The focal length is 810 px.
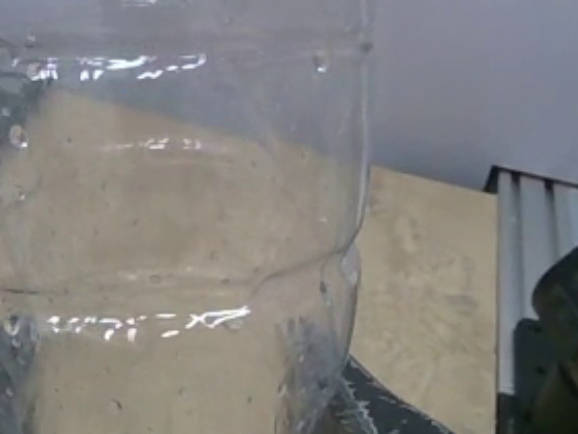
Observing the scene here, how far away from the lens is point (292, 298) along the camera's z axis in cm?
9.6

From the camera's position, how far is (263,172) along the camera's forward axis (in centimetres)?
9.1

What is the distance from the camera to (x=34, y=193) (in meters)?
0.083

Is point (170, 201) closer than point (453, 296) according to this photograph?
Yes

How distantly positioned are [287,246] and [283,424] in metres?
0.022

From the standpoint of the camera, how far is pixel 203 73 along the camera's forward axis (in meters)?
0.085

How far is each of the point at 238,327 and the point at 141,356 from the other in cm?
1.1

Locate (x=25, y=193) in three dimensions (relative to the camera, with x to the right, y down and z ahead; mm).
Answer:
(-28, -3, 83)

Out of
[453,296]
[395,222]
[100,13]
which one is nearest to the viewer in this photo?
[100,13]

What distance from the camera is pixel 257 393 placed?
3.73 inches

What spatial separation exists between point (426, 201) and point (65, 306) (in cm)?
64.5

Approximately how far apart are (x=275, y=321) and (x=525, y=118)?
26.25 inches

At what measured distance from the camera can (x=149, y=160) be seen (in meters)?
0.084

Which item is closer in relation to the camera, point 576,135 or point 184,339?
point 184,339

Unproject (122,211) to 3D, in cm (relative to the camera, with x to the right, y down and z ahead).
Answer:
(-1.8, -0.1, 8.4)

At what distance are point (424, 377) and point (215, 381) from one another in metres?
0.487

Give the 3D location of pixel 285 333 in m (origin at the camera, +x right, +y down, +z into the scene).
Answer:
(-0.001, 0.014, 0.096)

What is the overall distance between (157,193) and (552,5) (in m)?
0.636

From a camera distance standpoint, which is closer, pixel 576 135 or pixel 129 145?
pixel 129 145

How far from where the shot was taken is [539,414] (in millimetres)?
510

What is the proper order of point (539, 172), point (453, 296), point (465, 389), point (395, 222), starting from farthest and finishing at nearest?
point (539, 172)
point (395, 222)
point (453, 296)
point (465, 389)

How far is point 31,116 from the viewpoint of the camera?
0.082m

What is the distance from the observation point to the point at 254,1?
0.087 meters
